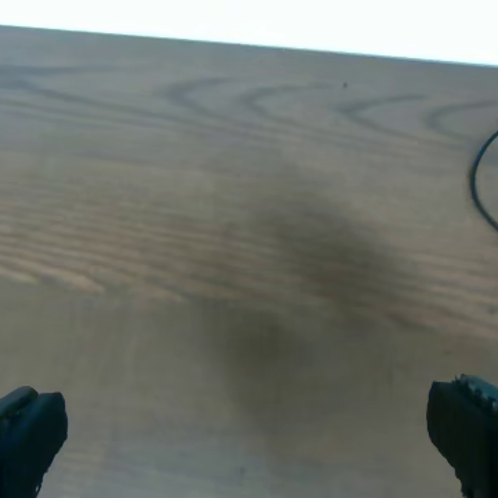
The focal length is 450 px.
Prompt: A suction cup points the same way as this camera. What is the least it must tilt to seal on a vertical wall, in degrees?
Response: 59 degrees

